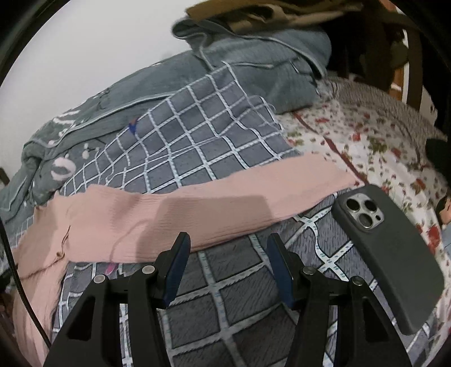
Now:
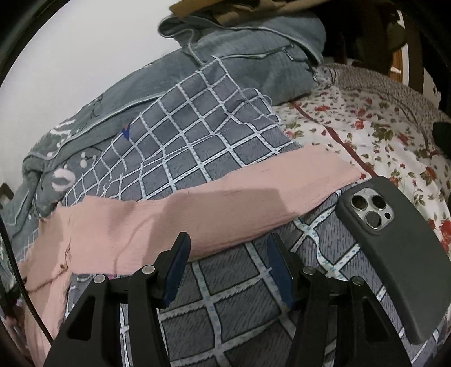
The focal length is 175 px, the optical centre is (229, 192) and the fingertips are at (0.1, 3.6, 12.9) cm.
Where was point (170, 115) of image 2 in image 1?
[178, 115]
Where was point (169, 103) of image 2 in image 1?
[178, 103]
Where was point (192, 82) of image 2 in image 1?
[202, 85]
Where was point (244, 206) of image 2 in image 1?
[248, 203]
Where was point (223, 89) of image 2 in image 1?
[231, 95]
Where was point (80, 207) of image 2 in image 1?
[80, 198]
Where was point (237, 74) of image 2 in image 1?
[245, 81]
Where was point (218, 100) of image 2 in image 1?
[225, 104]
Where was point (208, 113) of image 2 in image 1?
[214, 116]
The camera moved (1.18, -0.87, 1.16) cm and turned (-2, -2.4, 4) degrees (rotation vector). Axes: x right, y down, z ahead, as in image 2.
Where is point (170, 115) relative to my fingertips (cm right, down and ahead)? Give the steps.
Match in image 1: (178, 115)
Lens distortion: noticeable, but triangulation still works here
With the camera's turn undone = (178, 115) rotated by (2, 2.4, -4) degrees = (180, 112)
Disparity in x = 180 - 170 = 10 px
Pixels from centre = 180 - 229 = -49 px
Depth = (focal length · move right - pixels from centre · move ahead) / disparity = (175 · 1.18 - (-49) · 1.16) / 10 = (206.5 - (-56.84)) / 10 = 263.34 / 10 = 26.3 cm
Right of the camera ≈ -10.0 cm
Down from the camera ≈ -13.0 cm
From the fingertips = (right, down, depth) - fingertips = (-10.0, -13.0, 26.3) - (0.1, 3.6, 12.9) = (-10.1, -16.6, 13.4) cm
Is that point where the fingertips would close? no
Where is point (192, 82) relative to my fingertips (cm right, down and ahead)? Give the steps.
Match in image 1: (202, 85)
Lens distortion: too large to triangulate
Depth by eye ≈ 24.6 cm
Right of the camera ≈ -6.2 cm
Down from the camera ≈ -18.3 cm
From the fingertips = (right, down, depth) - fingertips = (-6.2, -18.3, 24.6) - (0.1, 3.6, 12.9) = (-6.3, -21.9, 11.7) cm
Is that point where the fingertips would close? no
